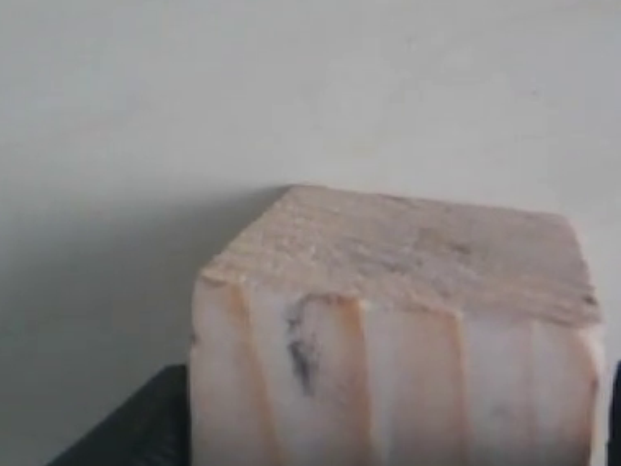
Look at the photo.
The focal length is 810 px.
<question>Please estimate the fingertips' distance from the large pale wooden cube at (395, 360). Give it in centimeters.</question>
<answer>2.9 centimeters</answer>
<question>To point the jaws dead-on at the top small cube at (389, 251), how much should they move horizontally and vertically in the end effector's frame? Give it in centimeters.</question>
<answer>left: 0.3 centimeters, up: 2.6 centimeters</answer>
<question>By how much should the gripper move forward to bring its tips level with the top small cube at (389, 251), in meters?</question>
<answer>0.005 meters</answer>
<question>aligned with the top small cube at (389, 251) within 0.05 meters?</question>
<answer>yes</answer>
